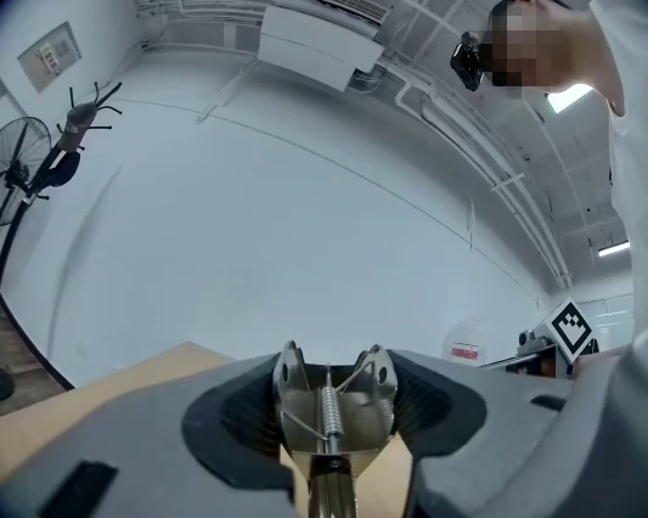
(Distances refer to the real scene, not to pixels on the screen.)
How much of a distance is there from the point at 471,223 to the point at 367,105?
1754 mm

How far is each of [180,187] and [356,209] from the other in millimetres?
1132

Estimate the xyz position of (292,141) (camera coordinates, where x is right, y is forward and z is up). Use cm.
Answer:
(-23.8, 122.0, 86.6)

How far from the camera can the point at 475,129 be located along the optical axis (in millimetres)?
1104

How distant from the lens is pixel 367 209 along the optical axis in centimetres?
125.7

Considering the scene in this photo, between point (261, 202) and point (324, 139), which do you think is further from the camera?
point (324, 139)

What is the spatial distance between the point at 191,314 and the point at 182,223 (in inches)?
19.45

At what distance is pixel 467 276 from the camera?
57.32 inches

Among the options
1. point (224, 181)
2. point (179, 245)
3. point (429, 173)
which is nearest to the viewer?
point (179, 245)

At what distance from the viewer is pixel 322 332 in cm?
96.0

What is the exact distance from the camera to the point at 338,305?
40.34 inches

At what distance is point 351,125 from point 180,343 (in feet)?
6.696

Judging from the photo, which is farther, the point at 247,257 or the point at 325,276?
the point at 325,276

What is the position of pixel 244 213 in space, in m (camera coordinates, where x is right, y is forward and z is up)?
(-0.451, 0.992, 0.260)

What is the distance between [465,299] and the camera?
1380mm

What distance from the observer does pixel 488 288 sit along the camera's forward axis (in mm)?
1544

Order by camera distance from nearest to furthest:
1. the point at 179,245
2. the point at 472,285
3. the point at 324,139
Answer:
the point at 179,245, the point at 324,139, the point at 472,285

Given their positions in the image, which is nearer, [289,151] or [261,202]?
[261,202]

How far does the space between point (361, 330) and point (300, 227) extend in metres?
0.705

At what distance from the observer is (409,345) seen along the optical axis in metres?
1.101

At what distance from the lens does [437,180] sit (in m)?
1.665

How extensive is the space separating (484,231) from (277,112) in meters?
2.528

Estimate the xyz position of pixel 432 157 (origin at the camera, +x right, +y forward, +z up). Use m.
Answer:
(1.232, 1.768, 1.182)
